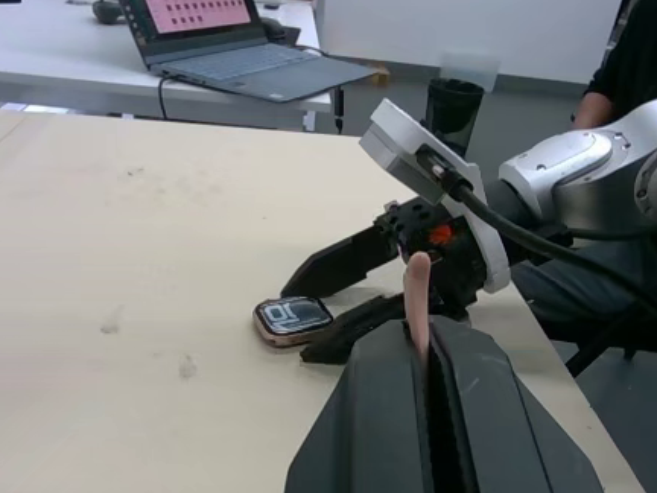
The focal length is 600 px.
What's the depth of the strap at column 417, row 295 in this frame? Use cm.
About 9.1 cm.
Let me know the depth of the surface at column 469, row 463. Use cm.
The camera is 6.3 cm from the surface at column 469, row 463.
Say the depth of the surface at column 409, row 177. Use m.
0.303 m from the camera.
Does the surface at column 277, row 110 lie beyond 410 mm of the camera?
Yep
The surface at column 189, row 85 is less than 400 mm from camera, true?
Nope
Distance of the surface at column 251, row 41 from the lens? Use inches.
41.9 in from the camera.
